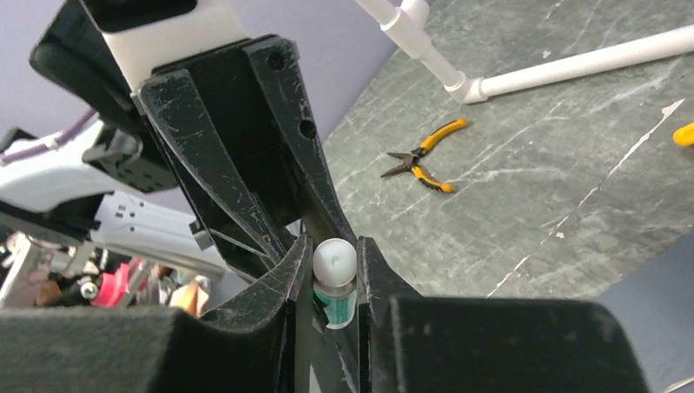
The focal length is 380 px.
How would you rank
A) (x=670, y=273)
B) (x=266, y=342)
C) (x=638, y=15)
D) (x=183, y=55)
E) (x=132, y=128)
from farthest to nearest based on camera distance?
(x=638, y=15)
(x=670, y=273)
(x=132, y=128)
(x=183, y=55)
(x=266, y=342)

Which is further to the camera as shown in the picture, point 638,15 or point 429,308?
point 638,15

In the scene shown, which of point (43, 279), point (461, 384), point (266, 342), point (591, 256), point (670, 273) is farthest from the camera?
point (43, 279)

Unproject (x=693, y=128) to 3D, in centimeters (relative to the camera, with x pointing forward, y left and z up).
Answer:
(32.7, -31.0, 6.1)

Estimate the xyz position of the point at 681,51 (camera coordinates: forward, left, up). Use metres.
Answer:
(0.372, -0.340, 0.147)

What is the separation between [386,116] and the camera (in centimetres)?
70.1

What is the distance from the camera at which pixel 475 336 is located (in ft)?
0.10

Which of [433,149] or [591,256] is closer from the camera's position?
[591,256]

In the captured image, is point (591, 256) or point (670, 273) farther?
point (591, 256)

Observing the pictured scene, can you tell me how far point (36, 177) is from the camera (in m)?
0.36

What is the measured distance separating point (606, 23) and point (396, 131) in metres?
0.33

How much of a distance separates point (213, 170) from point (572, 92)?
456 millimetres

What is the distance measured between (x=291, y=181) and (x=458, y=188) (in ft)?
1.21

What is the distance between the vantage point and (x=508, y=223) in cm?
44.3

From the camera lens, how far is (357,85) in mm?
801

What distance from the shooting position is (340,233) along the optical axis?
0.538ft

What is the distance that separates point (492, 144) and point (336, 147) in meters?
0.35

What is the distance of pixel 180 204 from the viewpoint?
2.625ft

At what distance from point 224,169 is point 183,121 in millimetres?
25

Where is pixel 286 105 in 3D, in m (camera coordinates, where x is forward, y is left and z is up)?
(0.170, 0.027, 0.041)

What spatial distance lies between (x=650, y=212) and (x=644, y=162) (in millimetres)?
54

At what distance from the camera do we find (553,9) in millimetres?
522

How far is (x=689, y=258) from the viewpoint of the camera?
312 mm
